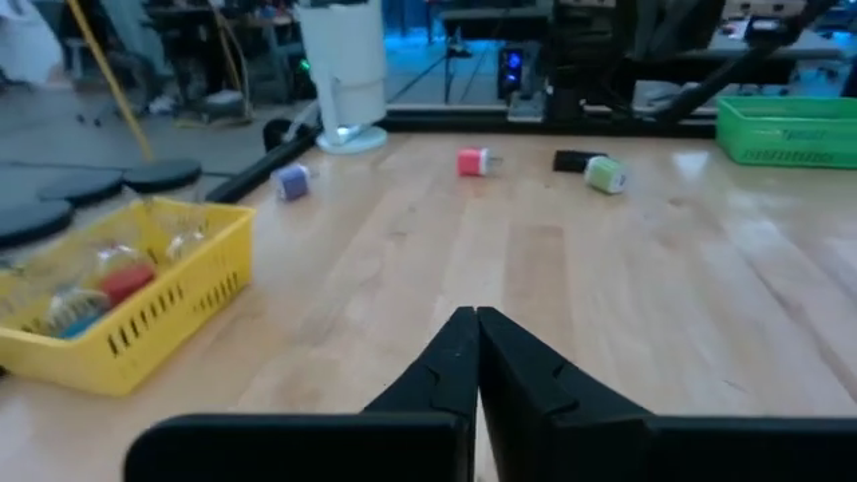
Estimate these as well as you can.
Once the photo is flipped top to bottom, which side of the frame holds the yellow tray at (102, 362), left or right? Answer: left
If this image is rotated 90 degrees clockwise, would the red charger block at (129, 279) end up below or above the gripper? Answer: above
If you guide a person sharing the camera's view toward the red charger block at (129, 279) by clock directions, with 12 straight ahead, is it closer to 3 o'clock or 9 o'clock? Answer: 9 o'clock
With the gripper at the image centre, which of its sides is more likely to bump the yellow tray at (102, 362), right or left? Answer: left
